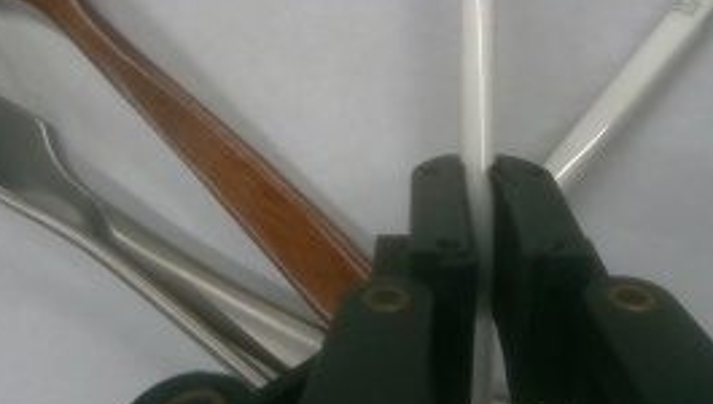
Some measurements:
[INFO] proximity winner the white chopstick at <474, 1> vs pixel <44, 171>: the white chopstick at <474, 1>
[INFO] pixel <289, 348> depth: 4.4 in
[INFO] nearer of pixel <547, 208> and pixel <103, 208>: pixel <547, 208>
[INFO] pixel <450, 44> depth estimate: 5.1 in
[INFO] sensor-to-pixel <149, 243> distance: 5.7 in
